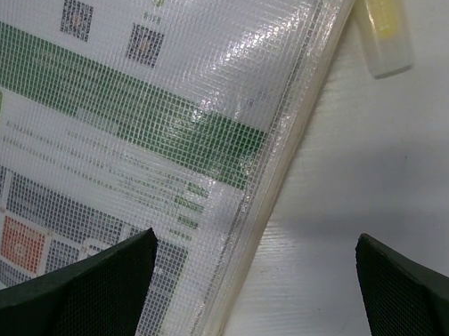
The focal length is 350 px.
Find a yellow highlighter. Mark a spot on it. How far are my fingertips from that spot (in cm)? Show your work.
Where the fingertips would meet: at (253, 238), depth ≈ 14.9 cm
Yellow highlighter: at (379, 7), depth ≈ 17.9 cm
Forward = object depth - fingertip depth = 17.9 - 14.9 = 3.0 cm
Right of the fingertips ≈ 6.3 cm
Down from the fingertips ≈ -11.6 cm
Distance = √(forward² + right² + down²) = √(3.0² + 6.3² + (-11.6)²) = 13.5 cm
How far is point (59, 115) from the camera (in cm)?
21.7
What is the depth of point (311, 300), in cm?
22.7
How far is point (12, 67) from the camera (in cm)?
21.6
